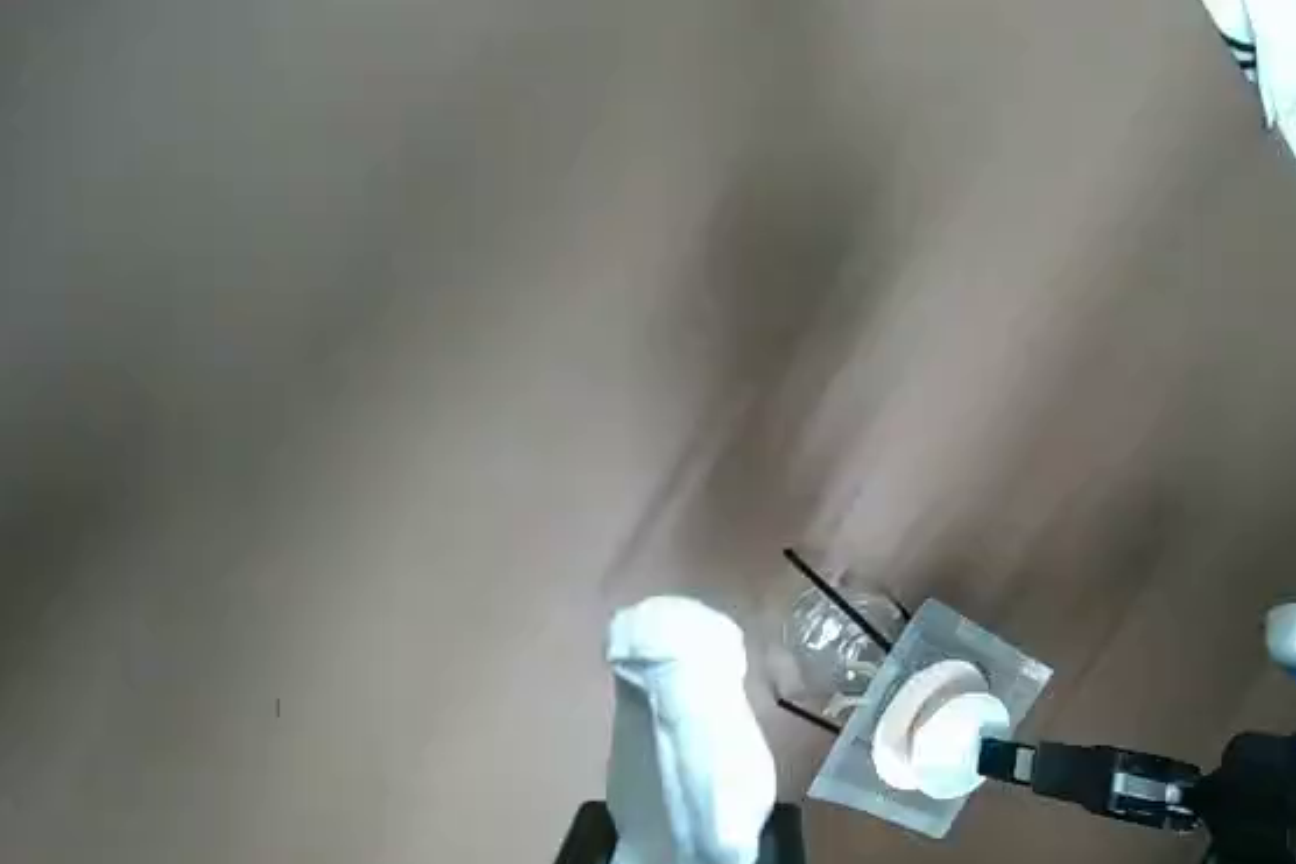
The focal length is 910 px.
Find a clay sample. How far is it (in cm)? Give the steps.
Position in the image: (681, 776)
Endpoints: (606, 786), (774, 789)
Apparent size = sqrt((774 - 606)^2 + (789 - 786)^2) = 168 px
Actual size: about 2.7 cm
Depth = focal length * actual size / apparent size = 910 * 2.7 / 168 = 14.6 cm
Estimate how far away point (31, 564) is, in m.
0.383
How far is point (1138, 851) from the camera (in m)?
0.881
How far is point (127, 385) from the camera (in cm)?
37.7
